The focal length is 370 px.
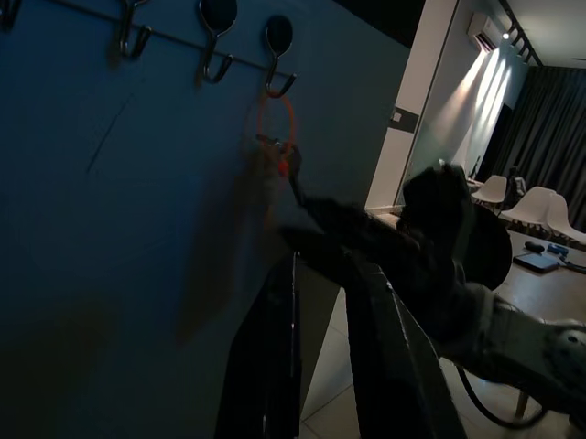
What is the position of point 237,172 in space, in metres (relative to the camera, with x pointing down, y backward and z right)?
(-0.034, -0.259, -0.040)

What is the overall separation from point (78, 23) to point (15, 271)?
12.4 centimetres

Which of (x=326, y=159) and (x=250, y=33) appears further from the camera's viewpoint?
(x=326, y=159)

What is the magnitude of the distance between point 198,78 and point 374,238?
0.505 feet

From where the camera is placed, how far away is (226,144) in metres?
0.245

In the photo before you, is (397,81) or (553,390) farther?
(397,81)

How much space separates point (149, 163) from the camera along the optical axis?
0.699ft

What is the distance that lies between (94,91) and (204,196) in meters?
0.091

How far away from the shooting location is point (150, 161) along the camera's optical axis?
0.213 metres

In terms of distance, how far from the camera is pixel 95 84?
0.179m

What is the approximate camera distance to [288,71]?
0.259m

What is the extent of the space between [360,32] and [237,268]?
8.50 inches

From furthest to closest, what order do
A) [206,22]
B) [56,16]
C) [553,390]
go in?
[553,390] → [206,22] → [56,16]

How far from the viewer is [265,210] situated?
29.2cm

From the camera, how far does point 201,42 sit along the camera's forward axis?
20.7 cm

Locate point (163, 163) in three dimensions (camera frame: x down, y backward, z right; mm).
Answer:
(-34, -219, -78)

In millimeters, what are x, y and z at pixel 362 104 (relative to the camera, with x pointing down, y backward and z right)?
(-105, -334, 61)

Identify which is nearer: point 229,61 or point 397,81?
point 229,61

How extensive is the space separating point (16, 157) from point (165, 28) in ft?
0.314

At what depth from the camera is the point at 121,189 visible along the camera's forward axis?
0.681 ft

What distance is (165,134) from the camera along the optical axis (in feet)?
0.699

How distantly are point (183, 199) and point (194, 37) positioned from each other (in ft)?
0.316

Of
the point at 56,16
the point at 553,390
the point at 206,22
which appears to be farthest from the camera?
the point at 553,390
